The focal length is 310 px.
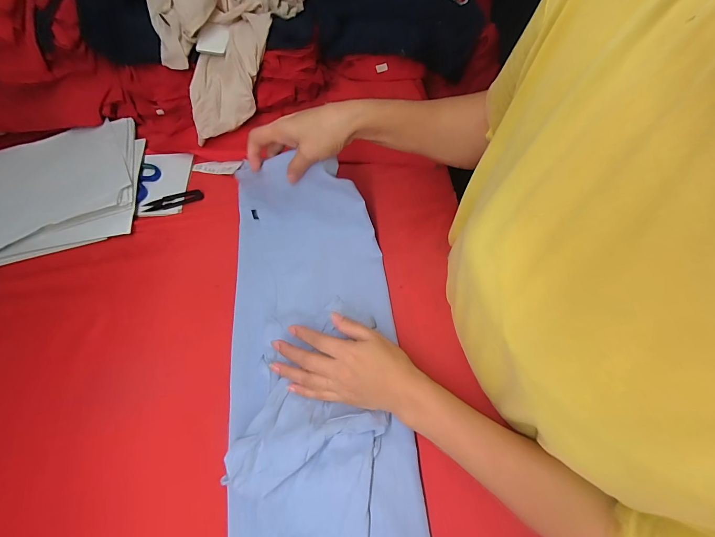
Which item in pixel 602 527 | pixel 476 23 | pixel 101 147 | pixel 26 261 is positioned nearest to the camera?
pixel 602 527

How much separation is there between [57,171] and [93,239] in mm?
159

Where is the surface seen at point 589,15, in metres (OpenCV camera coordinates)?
(0.127, -0.138, 0.171)

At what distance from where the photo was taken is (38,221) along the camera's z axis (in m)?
0.48

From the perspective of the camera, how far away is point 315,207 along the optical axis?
42.7cm

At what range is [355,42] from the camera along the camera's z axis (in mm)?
585

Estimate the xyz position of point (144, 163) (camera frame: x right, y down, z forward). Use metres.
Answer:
(-0.369, -0.182, 0.544)

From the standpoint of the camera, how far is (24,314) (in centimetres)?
44.6

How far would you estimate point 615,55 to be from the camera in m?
0.16

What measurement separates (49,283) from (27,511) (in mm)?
286

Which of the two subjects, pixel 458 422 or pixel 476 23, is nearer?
pixel 458 422

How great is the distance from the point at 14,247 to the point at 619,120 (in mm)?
725

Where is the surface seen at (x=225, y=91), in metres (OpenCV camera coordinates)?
(-0.226, -0.303, 0.538)

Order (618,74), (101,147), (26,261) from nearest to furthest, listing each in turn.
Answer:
(618,74) < (26,261) < (101,147)

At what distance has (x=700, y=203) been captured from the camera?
0.14 meters

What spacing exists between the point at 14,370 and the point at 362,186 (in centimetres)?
55.0

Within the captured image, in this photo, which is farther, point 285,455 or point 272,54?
point 272,54

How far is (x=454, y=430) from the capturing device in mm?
296

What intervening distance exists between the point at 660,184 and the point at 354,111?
0.27m

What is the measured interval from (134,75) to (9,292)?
400mm

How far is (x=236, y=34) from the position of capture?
515 millimetres

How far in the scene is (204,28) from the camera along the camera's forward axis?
51.3 cm

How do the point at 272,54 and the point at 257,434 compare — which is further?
the point at 272,54
